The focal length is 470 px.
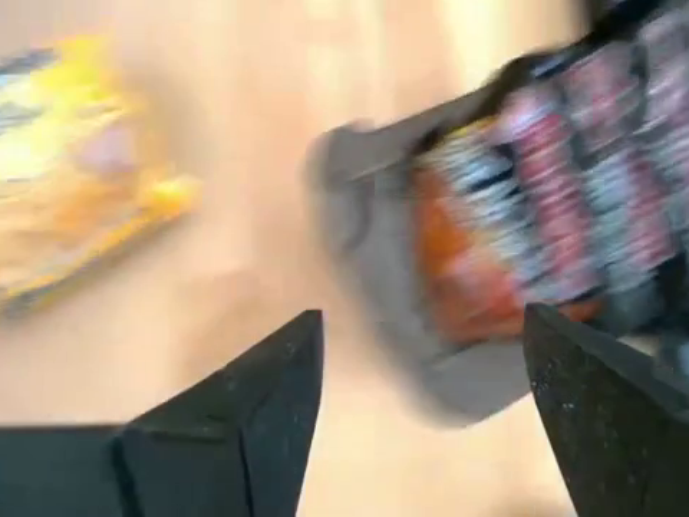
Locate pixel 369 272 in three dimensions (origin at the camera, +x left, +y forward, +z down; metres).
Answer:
(-0.015, 0.272, 0.008)

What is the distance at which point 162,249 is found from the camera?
0.260m

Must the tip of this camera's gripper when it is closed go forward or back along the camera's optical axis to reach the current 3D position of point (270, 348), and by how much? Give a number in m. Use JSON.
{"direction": "back", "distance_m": 0.022}

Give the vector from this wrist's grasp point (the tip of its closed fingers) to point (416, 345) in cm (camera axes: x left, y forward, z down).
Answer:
(-2.5, 16.3, 3.2)

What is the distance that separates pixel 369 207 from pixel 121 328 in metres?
0.148

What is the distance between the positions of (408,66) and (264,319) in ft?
0.587

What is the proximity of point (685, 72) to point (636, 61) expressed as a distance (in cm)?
2.2

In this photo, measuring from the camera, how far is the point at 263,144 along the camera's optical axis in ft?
0.901

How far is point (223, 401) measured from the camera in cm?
6.7

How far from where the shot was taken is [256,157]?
0.273 m

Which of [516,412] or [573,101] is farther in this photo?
[516,412]

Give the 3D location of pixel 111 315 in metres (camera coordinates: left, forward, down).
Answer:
(0.122, 0.252, 0.030)

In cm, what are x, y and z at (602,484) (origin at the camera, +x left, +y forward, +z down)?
(-4.1, 7.2, 3.6)

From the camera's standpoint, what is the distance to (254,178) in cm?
27.1

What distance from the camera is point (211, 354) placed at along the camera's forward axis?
0.256 metres

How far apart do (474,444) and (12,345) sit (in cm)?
25.2

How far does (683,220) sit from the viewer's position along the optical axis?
0.190m

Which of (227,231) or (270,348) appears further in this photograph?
(227,231)

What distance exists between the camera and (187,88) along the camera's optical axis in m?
0.273

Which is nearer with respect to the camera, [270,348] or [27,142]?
[270,348]

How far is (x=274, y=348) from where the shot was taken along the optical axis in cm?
8.6

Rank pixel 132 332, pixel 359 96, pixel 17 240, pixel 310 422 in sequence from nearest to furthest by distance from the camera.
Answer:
pixel 310 422 → pixel 17 240 → pixel 132 332 → pixel 359 96

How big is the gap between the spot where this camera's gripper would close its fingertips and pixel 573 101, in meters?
0.143

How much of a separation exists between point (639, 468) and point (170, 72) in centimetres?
28.7

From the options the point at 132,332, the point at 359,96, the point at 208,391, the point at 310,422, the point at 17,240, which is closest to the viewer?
the point at 208,391

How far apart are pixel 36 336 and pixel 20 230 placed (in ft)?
0.201

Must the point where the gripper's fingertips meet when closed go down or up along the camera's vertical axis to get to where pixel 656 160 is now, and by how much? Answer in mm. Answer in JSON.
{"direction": "up", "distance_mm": 60}
